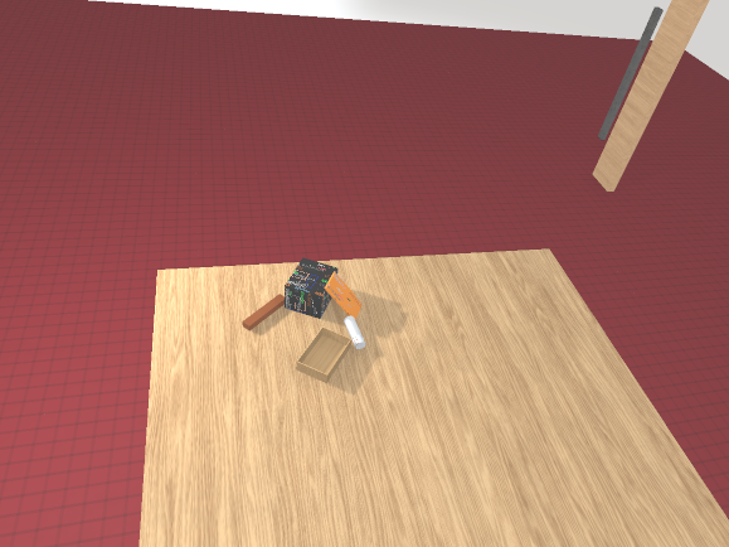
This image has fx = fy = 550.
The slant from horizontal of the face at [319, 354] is 1°.
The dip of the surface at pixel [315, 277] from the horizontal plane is 0°.
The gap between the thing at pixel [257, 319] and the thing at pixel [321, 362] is 10.8 centimeters.
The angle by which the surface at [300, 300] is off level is 90°.
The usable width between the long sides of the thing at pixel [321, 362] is 5.9 centimeters.
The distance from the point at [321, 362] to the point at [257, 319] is 15.3 centimeters.
